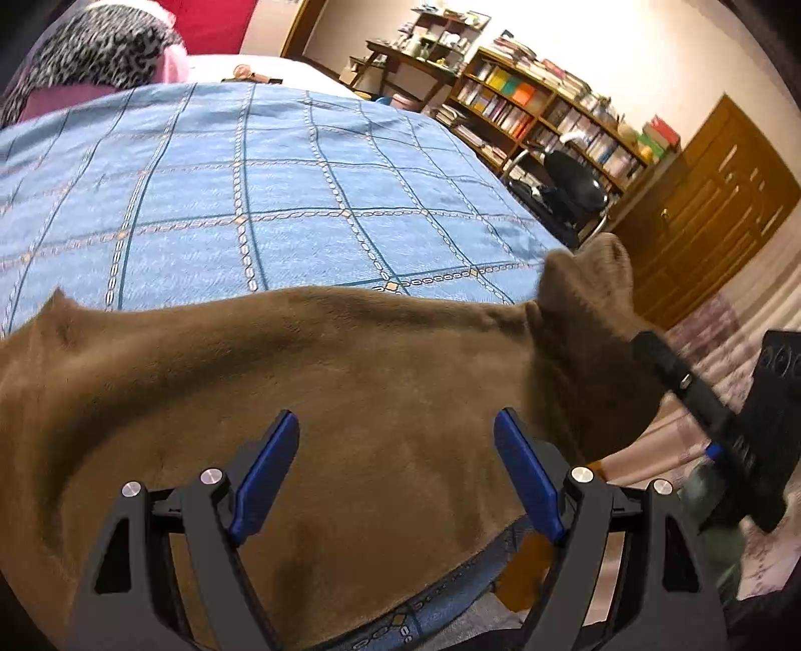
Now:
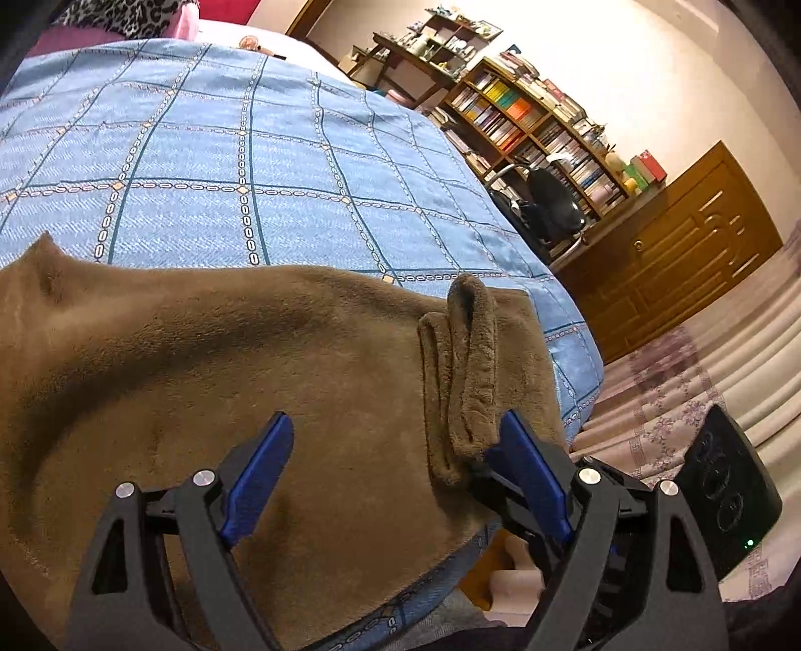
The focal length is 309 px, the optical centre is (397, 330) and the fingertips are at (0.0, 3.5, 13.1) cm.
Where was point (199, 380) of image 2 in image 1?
[197, 406]
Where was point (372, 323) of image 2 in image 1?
[365, 334]
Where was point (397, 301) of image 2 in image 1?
[390, 310]
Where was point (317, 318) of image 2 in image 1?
[304, 337]
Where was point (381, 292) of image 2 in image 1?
[372, 302]
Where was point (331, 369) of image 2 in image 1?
[322, 385]
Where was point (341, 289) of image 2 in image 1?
[328, 305]
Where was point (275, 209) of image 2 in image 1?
[272, 234]
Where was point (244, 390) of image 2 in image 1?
[237, 413]
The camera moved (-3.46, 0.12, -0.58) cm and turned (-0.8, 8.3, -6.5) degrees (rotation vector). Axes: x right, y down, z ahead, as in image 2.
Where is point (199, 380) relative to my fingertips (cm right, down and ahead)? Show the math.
Same point in image 1: (197, 406)
Lens distortion: too large to triangulate
Depth by eye ≈ 12.6 cm
Right of the camera ≈ -9.5 cm
Down from the camera ≈ 2.4 cm
Offset = (right, down, depth) − fingertips = (-9.5, 2.4, 12.6) − (0.0, 3.5, 13.1) = (-9.5, -1.1, -0.5) cm
Would closing now pinch that exact spot? no
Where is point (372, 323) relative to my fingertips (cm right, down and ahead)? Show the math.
Same point in image 1: (365, 334)
Lens distortion: small
Corrected for the turn = (365, 334) rotated by (0.8, -8.3, 6.5) degrees = (319, 323)
Disparity in x = 319 − 372 = -53 px
Pixels from centre = 319 − 397 = -78 px
Depth = (focal length × move right − pixels from centre × move ahead) / disparity = (309 × (-3.46) − (-78) × (-0.58)) / (-53) = (-1069.14 − 45.24) / (-53) = -1114.38 / (-53) = 21.0 cm
Right of the camera = (x − centre x) × depth / focal length = (372 − 397) × 21.0 / 309 = -1.7 cm
Down from the camera = (y − centre y) × depth / focal length = (323 − 330) × 21.0 / 309 = -0.5 cm
Offset = (right, down, depth) − fingertips = (-1.7, -0.5, 21.0) − (0.0, 3.5, 13.1) = (-1.7, -4.0, 7.9) cm
Would closing now pinch that exact spot? no
